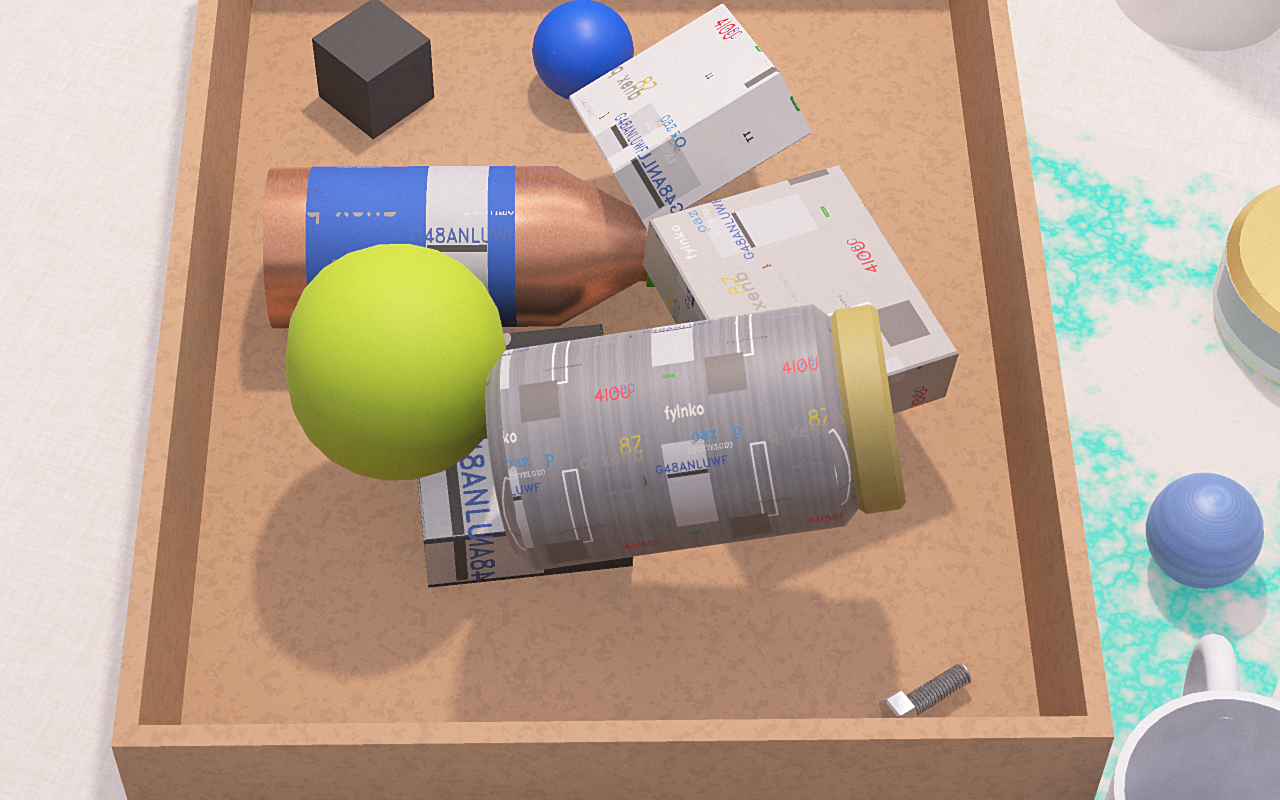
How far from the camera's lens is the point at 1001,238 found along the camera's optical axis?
0.938 metres

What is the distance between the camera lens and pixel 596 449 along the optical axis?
79.7 cm

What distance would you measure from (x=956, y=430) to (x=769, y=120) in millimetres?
131

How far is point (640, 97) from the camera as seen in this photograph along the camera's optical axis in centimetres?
94.8

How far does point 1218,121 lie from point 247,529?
0.419 metres

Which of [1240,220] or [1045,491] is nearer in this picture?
[1045,491]

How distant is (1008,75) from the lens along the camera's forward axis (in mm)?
944

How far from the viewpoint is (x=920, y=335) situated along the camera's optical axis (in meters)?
0.888

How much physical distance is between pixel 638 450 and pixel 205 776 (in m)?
0.165

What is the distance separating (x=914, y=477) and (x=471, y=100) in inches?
9.64

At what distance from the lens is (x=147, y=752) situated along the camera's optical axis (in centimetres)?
77.6

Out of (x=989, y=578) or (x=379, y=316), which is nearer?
(x=379, y=316)

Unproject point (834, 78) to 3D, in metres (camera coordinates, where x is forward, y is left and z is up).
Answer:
(1.041, -0.078, 0.129)

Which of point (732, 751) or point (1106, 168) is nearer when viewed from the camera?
point (732, 751)

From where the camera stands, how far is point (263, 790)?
0.796 metres

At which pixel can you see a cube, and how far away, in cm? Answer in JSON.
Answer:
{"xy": [373, 67], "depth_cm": 99.6}

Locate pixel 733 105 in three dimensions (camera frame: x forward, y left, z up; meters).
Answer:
(0.912, -0.033, 0.103)

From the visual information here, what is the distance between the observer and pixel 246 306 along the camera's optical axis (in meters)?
0.966

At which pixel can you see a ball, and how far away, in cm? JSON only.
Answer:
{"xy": [579, 45], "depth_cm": 100.1}
